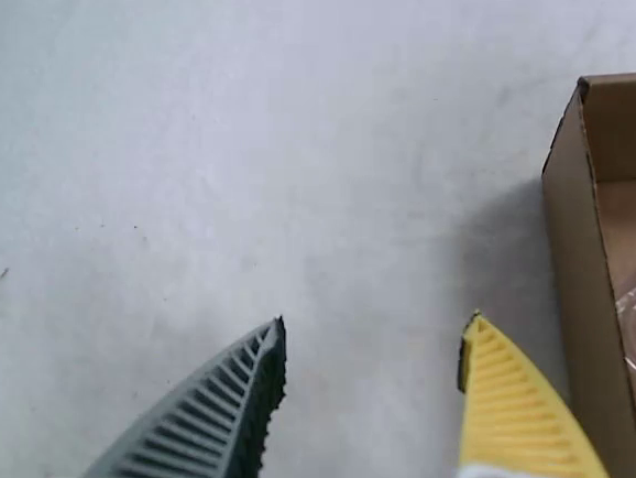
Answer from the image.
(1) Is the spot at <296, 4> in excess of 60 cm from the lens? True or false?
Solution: false
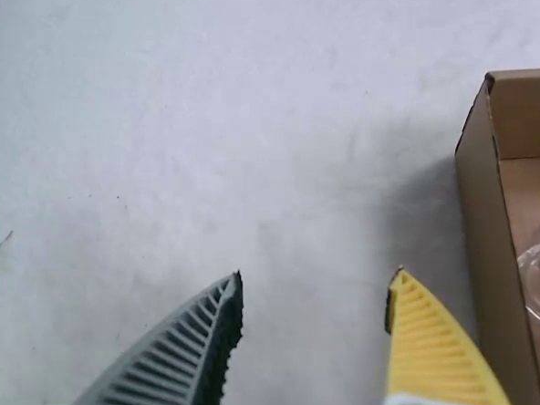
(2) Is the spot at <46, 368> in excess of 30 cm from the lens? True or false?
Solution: false
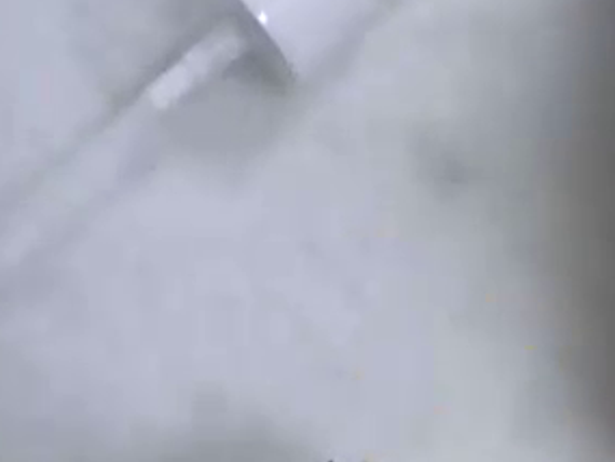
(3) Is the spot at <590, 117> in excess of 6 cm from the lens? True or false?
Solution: true
